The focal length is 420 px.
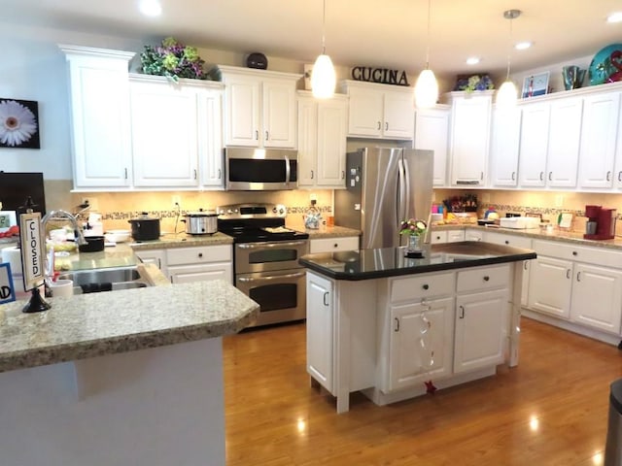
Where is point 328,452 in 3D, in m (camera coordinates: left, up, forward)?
(-0.09, -1.17, 2.25)

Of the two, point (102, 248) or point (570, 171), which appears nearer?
point (102, 248)

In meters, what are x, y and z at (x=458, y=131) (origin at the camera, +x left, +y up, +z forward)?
(-1.78, 1.23, 5.12)

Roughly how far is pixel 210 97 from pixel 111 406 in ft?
11.0

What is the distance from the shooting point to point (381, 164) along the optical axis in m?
4.39

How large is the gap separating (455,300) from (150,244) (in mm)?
2444

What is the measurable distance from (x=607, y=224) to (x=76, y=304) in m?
4.42

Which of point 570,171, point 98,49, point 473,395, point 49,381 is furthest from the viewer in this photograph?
point 570,171

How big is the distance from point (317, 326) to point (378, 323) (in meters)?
0.40

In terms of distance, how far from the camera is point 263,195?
4.59 metres

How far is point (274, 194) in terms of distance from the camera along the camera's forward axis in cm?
464

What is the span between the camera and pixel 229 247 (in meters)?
3.86

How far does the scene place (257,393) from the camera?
2.86 meters

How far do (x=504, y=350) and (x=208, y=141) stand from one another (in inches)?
121

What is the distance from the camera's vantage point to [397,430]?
8.03ft

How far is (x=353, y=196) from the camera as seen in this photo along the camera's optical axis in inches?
179

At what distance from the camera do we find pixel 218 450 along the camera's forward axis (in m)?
1.24

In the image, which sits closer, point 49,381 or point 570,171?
point 49,381

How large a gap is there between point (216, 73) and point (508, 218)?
11.4 feet

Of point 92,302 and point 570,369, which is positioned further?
point 570,369

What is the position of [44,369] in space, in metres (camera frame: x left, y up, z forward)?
(0.67, -0.34, 1.06)

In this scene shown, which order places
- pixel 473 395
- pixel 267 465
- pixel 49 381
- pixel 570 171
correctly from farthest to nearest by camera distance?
pixel 570 171 > pixel 473 395 > pixel 267 465 > pixel 49 381

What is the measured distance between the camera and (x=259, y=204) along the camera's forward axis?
4539 millimetres
